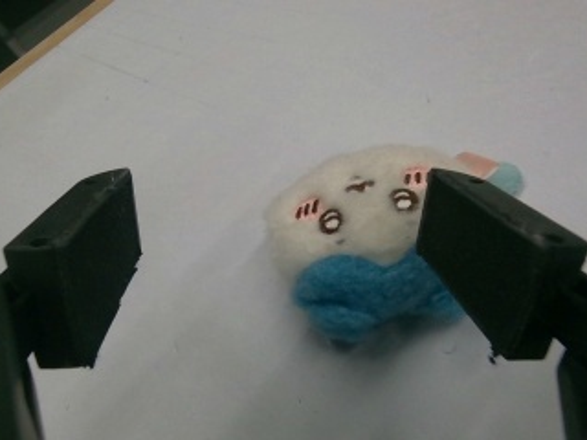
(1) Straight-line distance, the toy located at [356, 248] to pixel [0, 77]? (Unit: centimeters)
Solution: 41.5
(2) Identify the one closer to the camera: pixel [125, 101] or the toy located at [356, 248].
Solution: toy located at [356, 248]
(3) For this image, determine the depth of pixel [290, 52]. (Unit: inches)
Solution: 8.9
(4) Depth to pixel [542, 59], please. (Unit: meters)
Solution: 0.175
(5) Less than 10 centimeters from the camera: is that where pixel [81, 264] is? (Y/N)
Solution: Y
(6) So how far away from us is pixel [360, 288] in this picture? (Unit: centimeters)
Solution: 11.3
